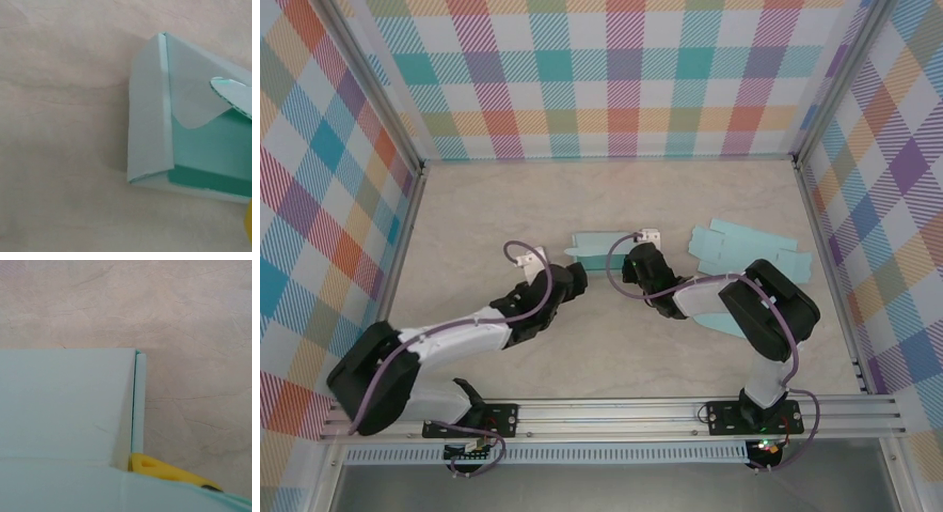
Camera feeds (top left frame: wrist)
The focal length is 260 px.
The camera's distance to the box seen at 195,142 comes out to 9.1 inches.
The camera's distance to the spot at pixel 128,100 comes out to 9.1 inches.
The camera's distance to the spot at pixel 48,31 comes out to 8.8 inches.
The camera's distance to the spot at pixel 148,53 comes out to 8.0 inches.
